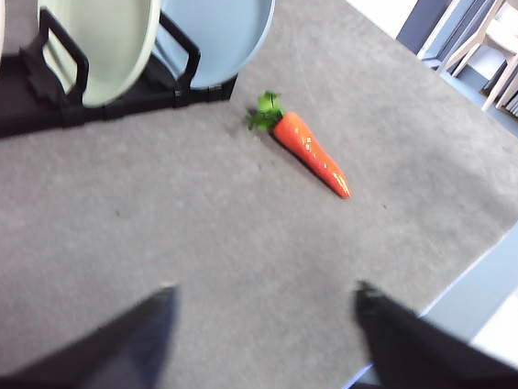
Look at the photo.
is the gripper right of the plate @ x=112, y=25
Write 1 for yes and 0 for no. 1
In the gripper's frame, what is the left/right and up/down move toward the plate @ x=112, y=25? You'd move 16.9 cm left and 10.2 cm up.
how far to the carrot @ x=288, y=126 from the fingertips The carrot @ x=288, y=126 is 44.9 cm away.
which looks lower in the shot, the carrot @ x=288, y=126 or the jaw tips In the shot, the jaw tips appear lower than the carrot @ x=288, y=126.
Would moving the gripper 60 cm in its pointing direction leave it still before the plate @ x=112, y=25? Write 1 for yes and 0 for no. 0
